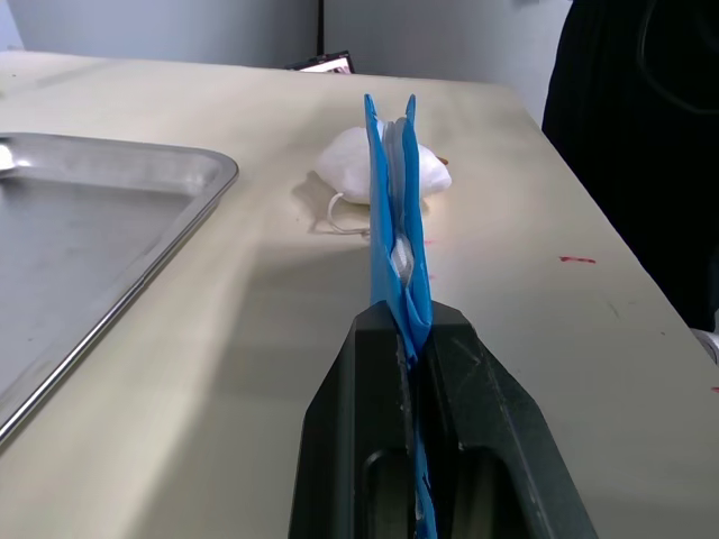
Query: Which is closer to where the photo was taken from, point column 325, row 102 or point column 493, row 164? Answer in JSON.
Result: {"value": "point column 493, row 164"}
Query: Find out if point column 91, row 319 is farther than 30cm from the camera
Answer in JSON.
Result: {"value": false}
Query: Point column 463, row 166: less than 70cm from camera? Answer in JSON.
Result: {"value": true}
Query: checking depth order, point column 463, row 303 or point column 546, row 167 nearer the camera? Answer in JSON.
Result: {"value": "point column 463, row 303"}
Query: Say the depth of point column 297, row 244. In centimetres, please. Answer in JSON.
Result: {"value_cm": 25.1}
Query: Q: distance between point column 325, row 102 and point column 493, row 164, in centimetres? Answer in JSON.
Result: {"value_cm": 23.7}
